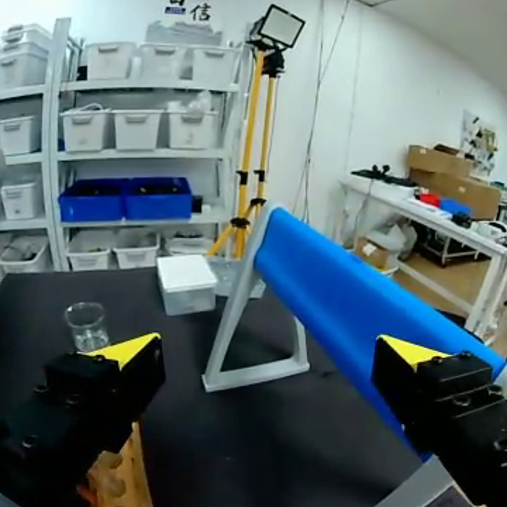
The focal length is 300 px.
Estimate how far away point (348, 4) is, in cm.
218.9
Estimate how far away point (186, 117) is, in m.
1.55
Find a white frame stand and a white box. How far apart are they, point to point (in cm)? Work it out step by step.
White frame stand: pixel (258, 335), depth ≈ 51.3 cm
White box: pixel (188, 283), depth ≈ 53.3 cm
Offset across the image ≈ 16.0 cm
Depth offset = 53.3 - 51.3 = 2.0 cm
Total distance = √(offset across the image² + depth offset²) = √(16.0² + 2.0²) = 16.1 cm
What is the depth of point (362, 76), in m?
2.51
